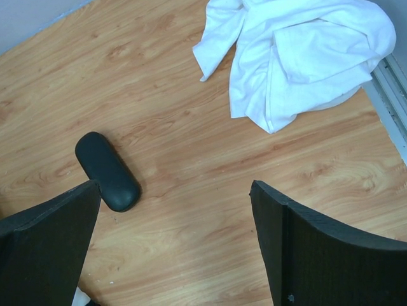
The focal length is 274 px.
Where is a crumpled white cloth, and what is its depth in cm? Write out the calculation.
Location: (293, 54)
Opposite edges: (200, 66), (376, 66)
Span in the image = 376 − 200 = 176 px
Physical span ≈ 24.9 cm
Depth = focal length × physical span ÷ span in the image = 274 × 24.9 ÷ 176 = 38.8 cm
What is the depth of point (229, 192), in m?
0.431
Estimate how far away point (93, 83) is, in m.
0.554
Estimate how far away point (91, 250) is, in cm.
48.5
